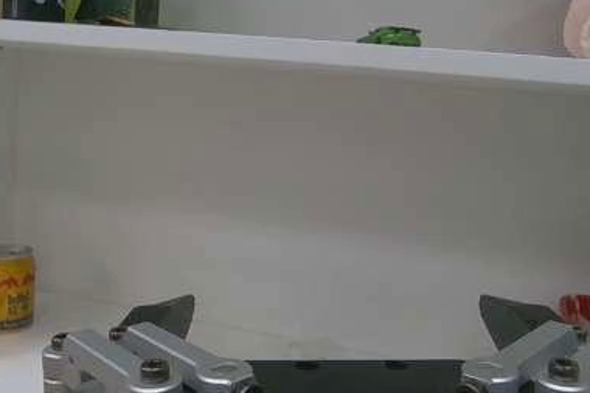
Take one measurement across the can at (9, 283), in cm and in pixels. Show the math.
True size ≈ 9.7 cm
Endpoints: (8, 330), (10, 245)
Size in the image = sqrt((10 - 8)^2 + (330 - 245)^2) = 85 px
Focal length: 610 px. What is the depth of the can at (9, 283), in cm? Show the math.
Distance = focal length * true size / size in the image = 610 * 9.7 / 85 = 69.6 cm
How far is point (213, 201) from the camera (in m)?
0.766
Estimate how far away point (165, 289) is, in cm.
79.0
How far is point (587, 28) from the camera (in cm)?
44.8
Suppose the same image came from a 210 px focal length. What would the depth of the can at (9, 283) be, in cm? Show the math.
Distance = focal length * true size / size in the image = 210 * 9.7 / 85 = 24.0 cm
